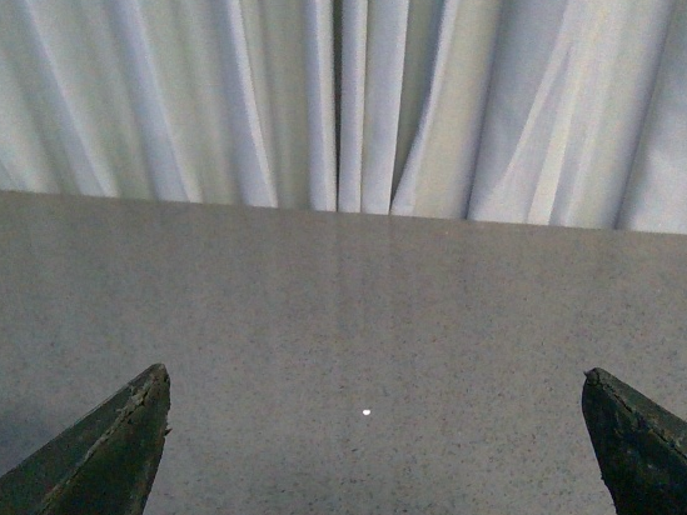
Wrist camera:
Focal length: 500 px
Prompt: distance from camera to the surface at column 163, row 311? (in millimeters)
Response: about 508 millimeters

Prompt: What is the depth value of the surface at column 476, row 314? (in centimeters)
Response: about 49.2 centimeters

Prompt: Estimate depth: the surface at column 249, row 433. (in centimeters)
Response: about 37.4 centimeters

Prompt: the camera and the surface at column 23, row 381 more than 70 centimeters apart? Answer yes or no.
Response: no

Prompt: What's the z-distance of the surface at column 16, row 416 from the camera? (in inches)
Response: about 15.4 inches

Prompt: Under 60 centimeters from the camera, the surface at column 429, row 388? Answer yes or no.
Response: yes

